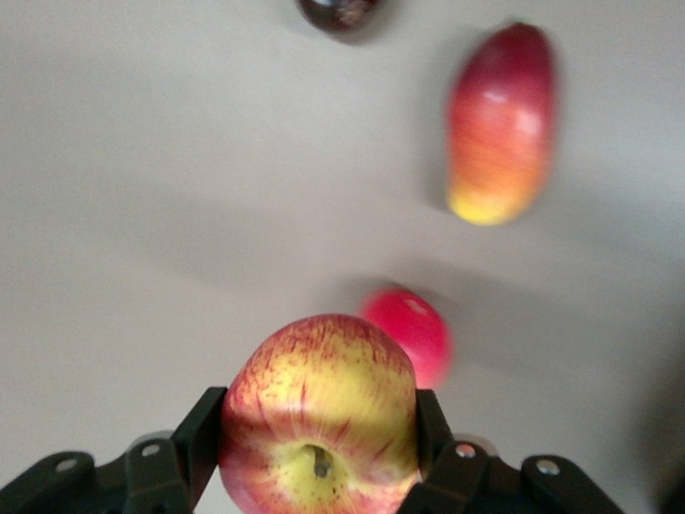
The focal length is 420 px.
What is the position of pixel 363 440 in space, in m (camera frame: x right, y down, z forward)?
(0.005, 0.055, 0.127)

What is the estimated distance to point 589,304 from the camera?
0.317 m

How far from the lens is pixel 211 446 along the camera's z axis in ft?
0.451

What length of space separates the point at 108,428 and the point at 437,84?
18.41 inches

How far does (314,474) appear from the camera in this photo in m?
0.136

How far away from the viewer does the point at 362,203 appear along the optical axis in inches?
12.81

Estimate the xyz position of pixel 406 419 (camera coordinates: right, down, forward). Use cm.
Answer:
(2.0, 5.1, 13.4)

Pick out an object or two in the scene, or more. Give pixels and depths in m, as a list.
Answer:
- apple (319, 412): 0.128 m

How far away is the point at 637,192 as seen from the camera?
28.9 centimetres

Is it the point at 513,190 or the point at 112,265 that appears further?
the point at 112,265

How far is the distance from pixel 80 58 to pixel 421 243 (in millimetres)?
309

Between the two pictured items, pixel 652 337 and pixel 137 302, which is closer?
pixel 652 337

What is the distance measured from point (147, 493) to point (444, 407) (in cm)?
31.7

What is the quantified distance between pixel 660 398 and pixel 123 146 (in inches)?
19.07

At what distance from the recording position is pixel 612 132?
0.281 metres

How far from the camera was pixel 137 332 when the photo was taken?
39.9 centimetres

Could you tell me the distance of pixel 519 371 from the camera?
0.343 meters

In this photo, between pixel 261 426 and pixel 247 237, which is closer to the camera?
pixel 261 426
